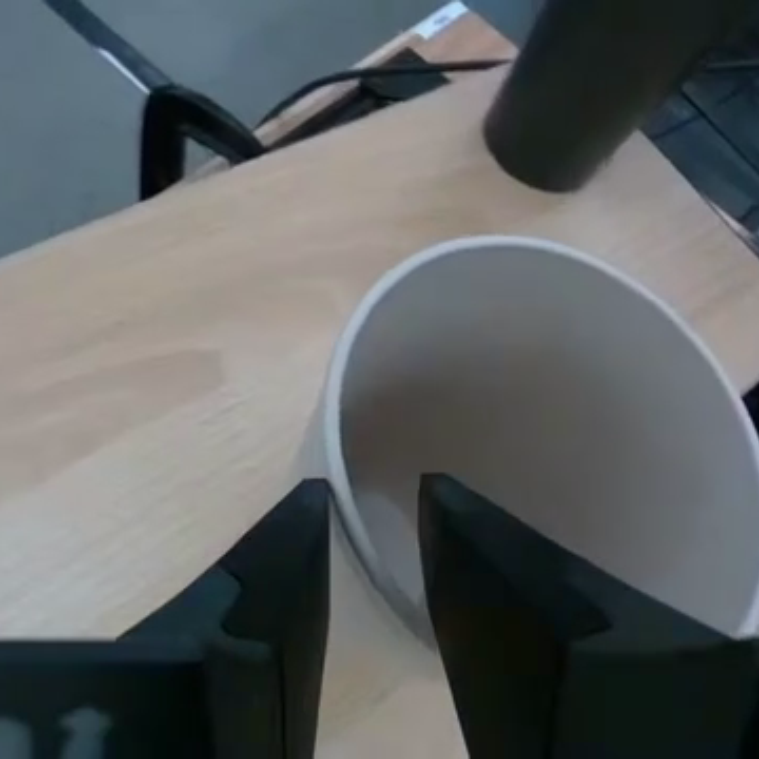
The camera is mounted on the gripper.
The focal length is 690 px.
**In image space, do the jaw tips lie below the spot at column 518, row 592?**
no

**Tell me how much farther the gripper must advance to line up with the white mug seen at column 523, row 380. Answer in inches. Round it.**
2

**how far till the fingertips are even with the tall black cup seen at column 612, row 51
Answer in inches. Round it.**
7

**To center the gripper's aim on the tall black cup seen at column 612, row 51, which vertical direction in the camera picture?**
up

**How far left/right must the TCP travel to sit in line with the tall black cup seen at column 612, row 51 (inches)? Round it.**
4 right

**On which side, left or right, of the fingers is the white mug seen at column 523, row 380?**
right

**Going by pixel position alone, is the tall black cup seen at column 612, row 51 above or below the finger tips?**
above

